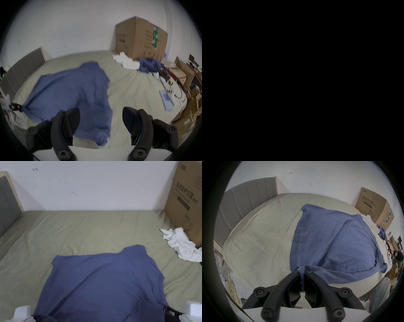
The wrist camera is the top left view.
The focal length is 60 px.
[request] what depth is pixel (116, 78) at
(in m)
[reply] 0.387
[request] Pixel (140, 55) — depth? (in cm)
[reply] 50.9
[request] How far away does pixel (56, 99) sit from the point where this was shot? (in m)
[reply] 0.270
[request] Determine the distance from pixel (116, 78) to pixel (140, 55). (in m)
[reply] 0.406
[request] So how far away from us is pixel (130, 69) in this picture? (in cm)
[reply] 47.2
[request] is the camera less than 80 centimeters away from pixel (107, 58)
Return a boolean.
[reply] true
